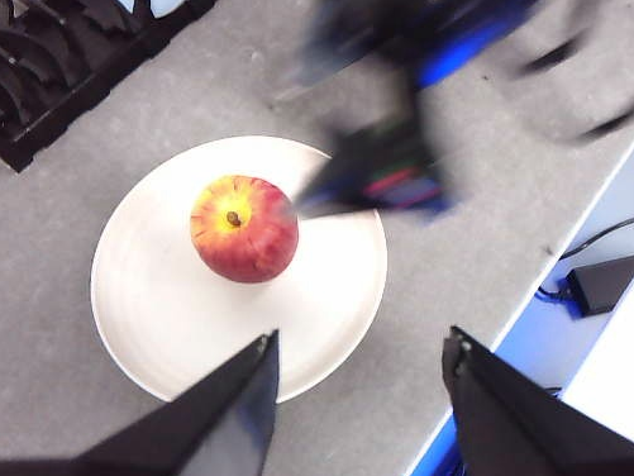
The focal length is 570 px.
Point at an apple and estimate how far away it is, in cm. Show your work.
Position in the image: (244, 236)
Endpoints: (190, 222), (297, 236)
Apparent size = sqrt((297 - 190)^2 + (236 - 222)^2) = 108 px
Physical size ≈ 6.8 cm
Depth = focal length * physical size / apparent size = 570 * 6.8 / 108 = 35.9 cm
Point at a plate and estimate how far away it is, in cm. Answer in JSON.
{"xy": [171, 319], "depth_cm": 39.4}
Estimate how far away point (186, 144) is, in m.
0.461
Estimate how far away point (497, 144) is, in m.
0.448
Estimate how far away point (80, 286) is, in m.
0.415
